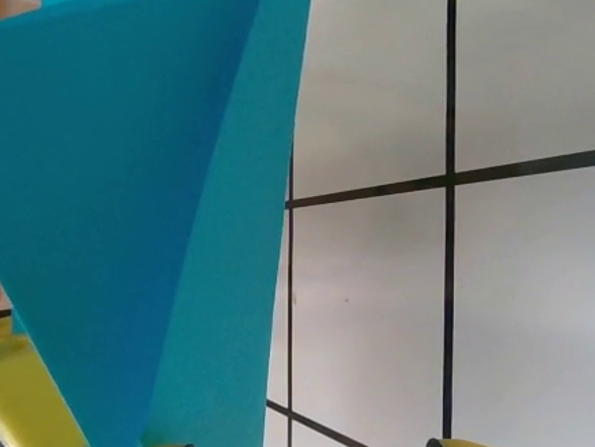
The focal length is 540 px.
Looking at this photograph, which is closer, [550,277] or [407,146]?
[550,277]

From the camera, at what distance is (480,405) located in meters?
0.16

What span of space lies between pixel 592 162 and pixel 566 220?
15 millimetres

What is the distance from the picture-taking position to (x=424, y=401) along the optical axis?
17.9cm

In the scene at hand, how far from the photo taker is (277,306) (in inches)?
10.47

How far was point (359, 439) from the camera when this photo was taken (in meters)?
0.21

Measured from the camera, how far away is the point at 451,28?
0.582 ft

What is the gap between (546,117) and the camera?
147mm

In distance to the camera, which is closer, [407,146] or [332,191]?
[407,146]

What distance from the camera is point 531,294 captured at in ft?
0.48

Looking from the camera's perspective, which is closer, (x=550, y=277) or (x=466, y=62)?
(x=550, y=277)

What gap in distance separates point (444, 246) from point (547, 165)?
0.04m

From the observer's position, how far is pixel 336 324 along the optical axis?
0.22m

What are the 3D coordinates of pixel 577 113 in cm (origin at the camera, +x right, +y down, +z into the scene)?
(7.1, -2.8, 13.9)

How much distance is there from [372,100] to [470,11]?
0.05 meters

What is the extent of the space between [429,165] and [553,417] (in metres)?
0.09

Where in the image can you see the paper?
(122,183)

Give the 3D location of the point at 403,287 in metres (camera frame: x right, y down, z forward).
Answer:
(0.038, 0.023, 0.190)
